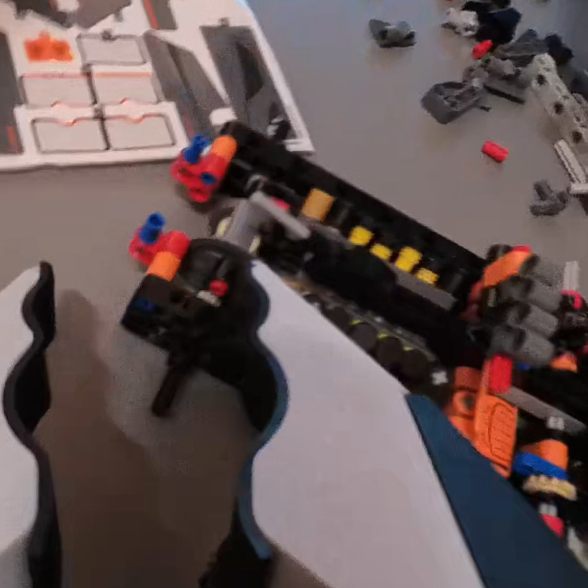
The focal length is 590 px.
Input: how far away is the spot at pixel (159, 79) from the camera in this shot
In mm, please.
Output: approx. 215 millimetres
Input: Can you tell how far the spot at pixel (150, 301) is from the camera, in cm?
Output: approx. 15.3 centimetres
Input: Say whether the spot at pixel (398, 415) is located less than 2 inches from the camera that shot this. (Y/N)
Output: N
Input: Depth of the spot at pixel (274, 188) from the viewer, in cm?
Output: approx. 19.0 centimetres
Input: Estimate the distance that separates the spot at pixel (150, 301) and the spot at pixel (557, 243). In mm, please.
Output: approx. 192 millimetres
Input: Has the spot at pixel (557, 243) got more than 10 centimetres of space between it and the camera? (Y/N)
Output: Y
